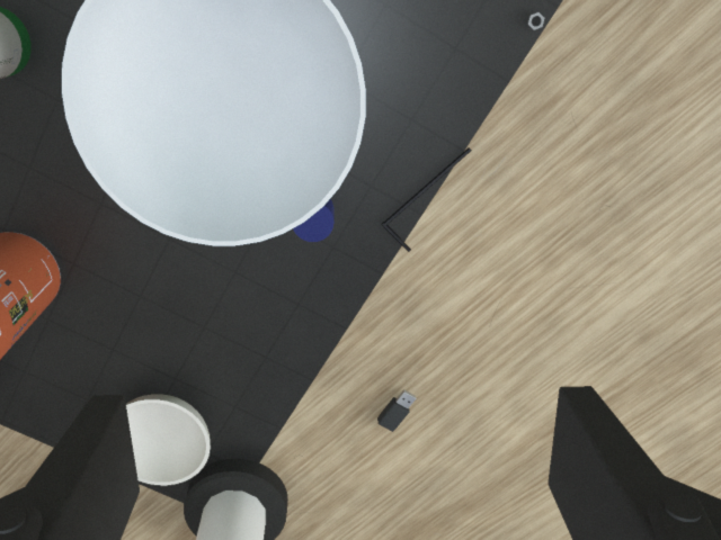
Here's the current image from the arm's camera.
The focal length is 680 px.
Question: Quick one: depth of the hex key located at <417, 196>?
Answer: Roughly 49.4cm

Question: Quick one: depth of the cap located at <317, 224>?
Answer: Roughly 47.2cm

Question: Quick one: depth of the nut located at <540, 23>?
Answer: Roughly 45.0cm

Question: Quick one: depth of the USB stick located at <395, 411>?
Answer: Roughly 55.8cm

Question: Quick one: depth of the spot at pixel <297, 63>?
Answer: Roughly 45.0cm

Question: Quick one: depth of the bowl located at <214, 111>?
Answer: Roughly 46.4cm

